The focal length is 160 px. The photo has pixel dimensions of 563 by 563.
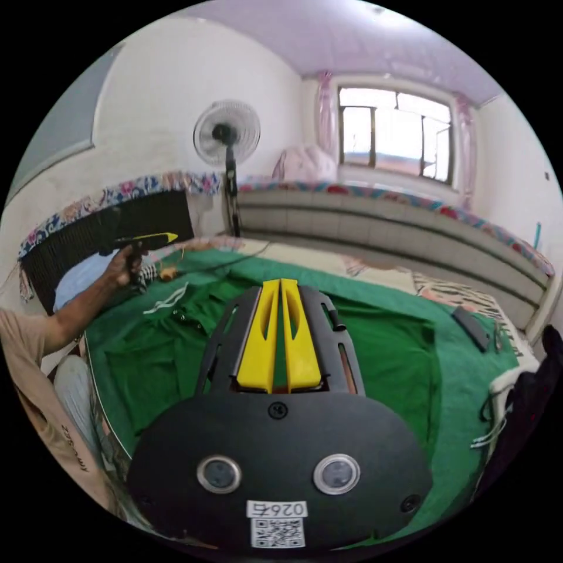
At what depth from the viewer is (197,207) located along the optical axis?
1.530 metres

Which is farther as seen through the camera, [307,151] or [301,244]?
[307,151]

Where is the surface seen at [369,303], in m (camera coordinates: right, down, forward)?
(0.316, 0.066, 0.556)

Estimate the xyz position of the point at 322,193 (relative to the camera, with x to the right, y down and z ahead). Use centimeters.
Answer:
(34.9, -82.4, 132.5)

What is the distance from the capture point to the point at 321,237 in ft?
5.117

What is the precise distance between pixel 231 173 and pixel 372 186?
1223mm

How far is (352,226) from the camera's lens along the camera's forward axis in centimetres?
135.8

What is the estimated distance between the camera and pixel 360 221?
1.304 metres

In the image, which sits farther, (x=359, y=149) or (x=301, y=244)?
(x=359, y=149)

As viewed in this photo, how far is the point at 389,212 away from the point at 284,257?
102.3cm

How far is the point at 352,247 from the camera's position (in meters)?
1.457

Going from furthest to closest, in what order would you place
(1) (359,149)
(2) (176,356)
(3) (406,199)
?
(1) (359,149), (3) (406,199), (2) (176,356)

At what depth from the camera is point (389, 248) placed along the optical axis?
1.290 m

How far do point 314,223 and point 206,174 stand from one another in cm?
126.0

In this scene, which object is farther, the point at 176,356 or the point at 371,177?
the point at 371,177

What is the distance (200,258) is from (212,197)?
1.204 metres

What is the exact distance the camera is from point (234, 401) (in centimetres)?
4.8

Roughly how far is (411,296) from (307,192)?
4.117 feet

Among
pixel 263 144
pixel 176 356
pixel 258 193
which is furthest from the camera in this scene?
pixel 263 144

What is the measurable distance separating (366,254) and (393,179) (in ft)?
8.957

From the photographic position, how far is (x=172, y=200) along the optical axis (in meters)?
1.190

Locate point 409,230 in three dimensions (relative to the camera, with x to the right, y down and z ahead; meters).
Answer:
(1.091, -0.470, 1.132)

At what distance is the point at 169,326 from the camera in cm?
47.6
